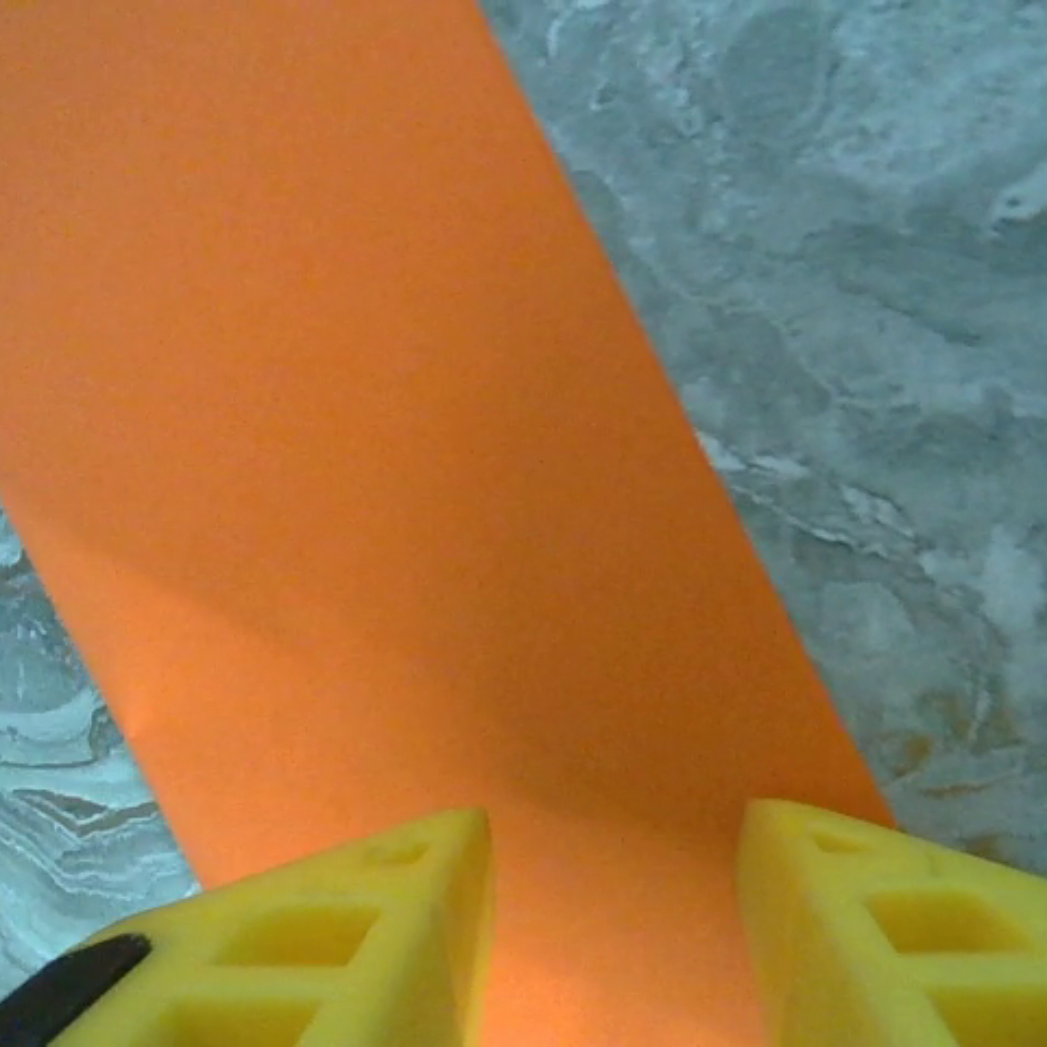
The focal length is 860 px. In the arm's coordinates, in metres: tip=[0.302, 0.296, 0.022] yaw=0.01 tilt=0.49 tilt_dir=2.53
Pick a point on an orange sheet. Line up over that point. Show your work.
Orange sheet: at (286, 347)
Where the gripper would land: (643, 823)
Offset right in the picture ~ -0.044 m
Offset up in the picture ~ 0.055 m
Picture right, in the arm's axes = (cos(yaw), sin(yaw)) = (cos(0.01), sin(0.01)) = (1.000, 0.010)
Picture up, in the arm's axes = (-sin(yaw), cos(yaw)) = (-0.010, 1.000)
Move = offset right * picture right + offset up * picture up = -0.044 * (1.000, 0.010) + 0.055 * (-0.010, 1.000) = (-0.045, 0.055) m
Target = tip + move = (0.302, 0.296) + (-0.045, 0.055) = (0.257, 0.351) m
Distance to move = sqrt((-0.045)**2 + 0.055**2) = 0.071 m
Lined up to begin with (within 0.02 m)? 0.071 >= 0.02, so no
